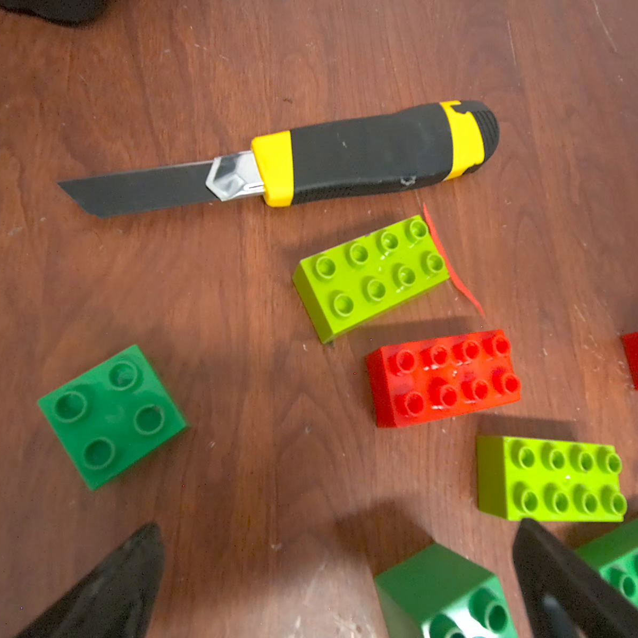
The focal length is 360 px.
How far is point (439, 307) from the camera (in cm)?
18.1
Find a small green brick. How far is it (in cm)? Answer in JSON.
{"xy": [445, 595], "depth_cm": 11.8}
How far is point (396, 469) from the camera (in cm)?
15.6
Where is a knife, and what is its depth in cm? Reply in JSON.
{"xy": [335, 154], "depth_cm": 16.4}
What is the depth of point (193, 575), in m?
0.126
